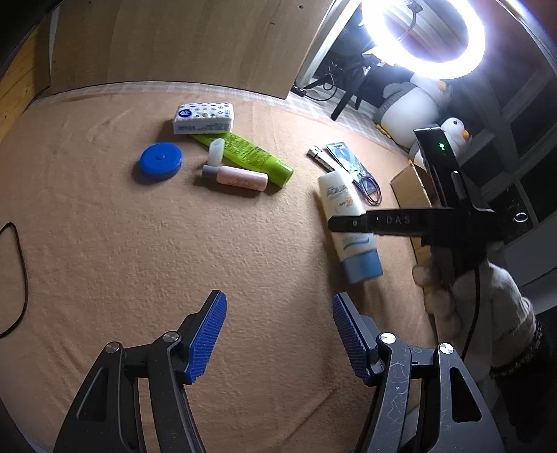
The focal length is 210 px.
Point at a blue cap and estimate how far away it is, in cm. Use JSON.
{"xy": [161, 159], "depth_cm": 19.8}
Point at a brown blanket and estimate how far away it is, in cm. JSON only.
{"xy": [122, 257], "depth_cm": 15.6}
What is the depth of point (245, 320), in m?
0.178
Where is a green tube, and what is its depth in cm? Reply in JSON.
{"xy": [246, 154], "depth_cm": 24.7}
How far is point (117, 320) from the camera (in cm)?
13.2
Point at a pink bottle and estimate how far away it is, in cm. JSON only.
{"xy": [225, 175], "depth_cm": 21.8}
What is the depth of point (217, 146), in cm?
21.7
